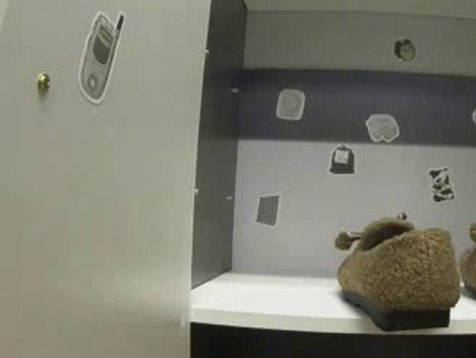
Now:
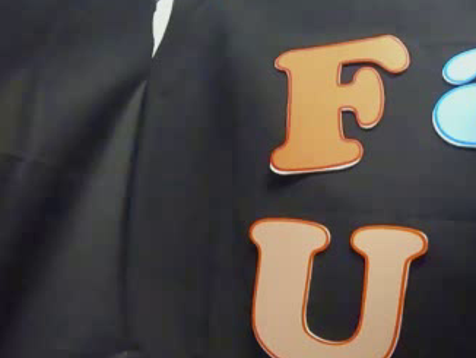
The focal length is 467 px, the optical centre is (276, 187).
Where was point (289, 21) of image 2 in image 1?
out of view
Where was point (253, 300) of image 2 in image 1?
hidden
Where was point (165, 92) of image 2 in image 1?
out of view
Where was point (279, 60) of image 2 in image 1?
out of view
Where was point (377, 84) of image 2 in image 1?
out of view
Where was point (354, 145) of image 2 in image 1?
hidden
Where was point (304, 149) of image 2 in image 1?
hidden
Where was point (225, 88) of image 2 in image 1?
out of view
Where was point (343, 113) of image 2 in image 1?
hidden
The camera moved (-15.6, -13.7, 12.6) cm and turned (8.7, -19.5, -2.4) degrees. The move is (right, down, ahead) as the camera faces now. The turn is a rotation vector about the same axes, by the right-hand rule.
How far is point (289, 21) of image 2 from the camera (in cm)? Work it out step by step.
In image 1: out of view, so can't triangulate
Depth by eye ≈ 100.7 cm
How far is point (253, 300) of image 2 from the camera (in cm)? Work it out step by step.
In image 1: hidden, so can't triangulate
Depth by eye ≈ 91.2 cm
